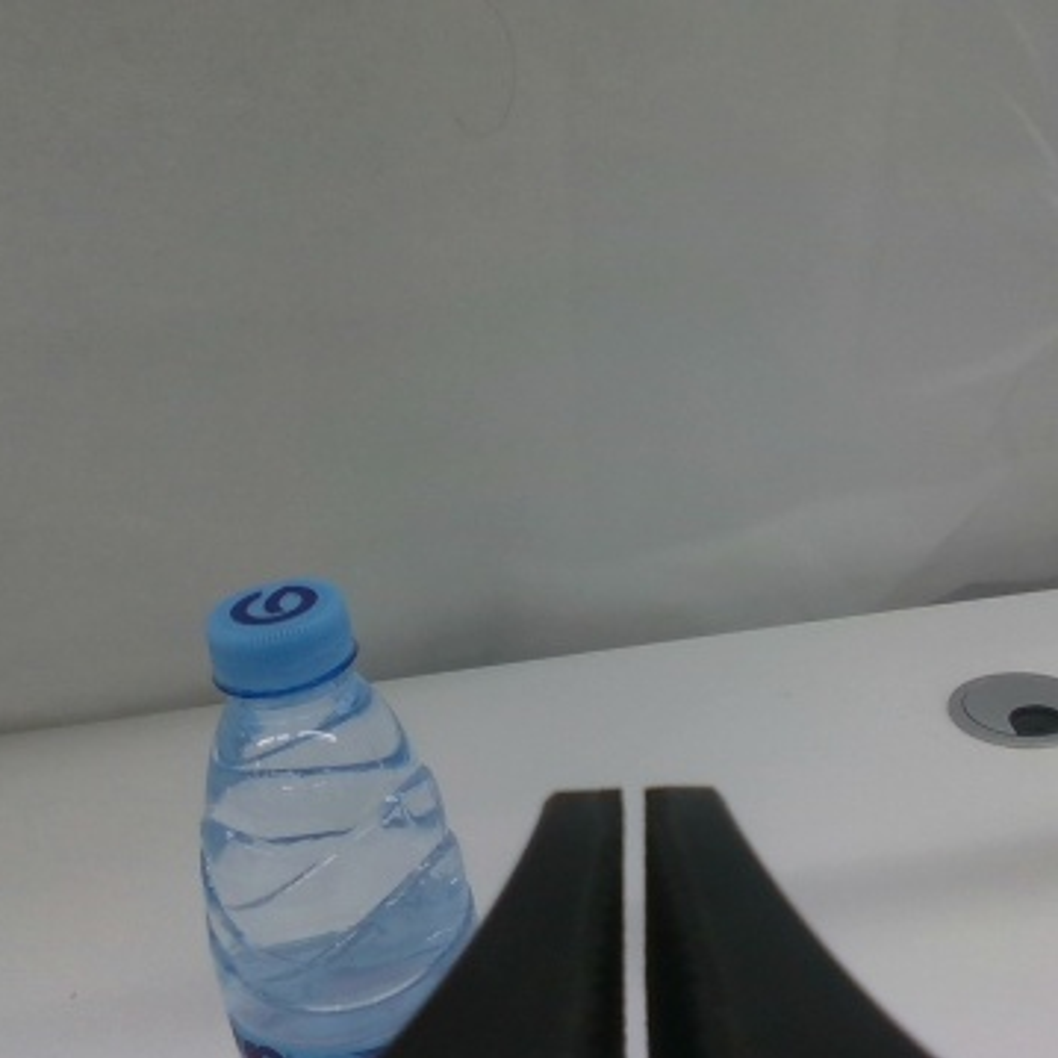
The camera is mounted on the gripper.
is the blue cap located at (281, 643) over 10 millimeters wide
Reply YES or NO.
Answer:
YES
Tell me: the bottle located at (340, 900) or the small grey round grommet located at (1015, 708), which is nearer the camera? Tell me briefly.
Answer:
Should be the bottle.
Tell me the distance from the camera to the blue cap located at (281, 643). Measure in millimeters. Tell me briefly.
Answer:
Somewhere near 277 millimeters.
